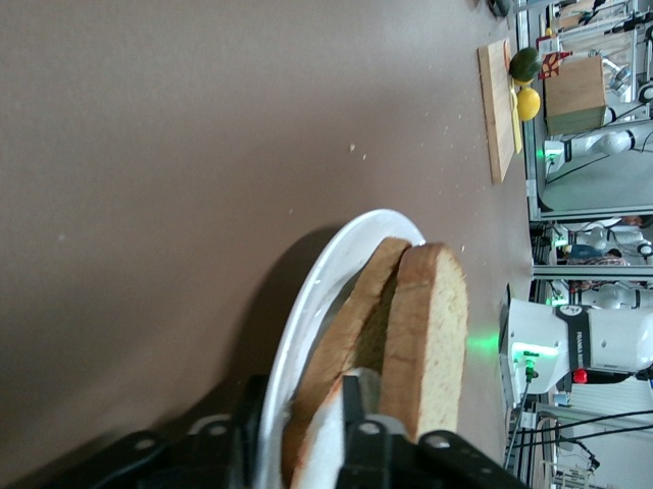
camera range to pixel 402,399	171 millimeters.
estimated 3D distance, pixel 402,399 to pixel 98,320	122 millimeters.
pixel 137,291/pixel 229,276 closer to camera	Pixel 137,291.
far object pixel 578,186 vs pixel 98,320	Pixel 578,186.
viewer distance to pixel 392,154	313 millimeters.
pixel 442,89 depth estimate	452 millimeters.
